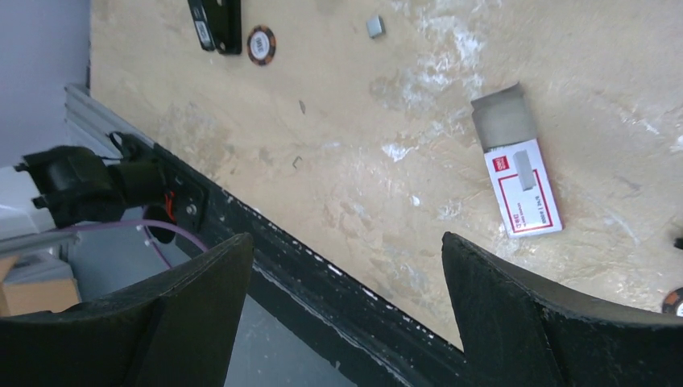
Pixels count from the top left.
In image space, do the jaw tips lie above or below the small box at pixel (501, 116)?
The jaw tips appear below the small box at pixel (501, 116) in the shot.
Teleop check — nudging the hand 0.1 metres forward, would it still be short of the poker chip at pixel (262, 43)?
yes
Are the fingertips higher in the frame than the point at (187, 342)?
Yes.
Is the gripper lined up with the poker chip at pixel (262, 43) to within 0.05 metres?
no
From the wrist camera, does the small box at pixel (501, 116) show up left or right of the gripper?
Right, no doubt.
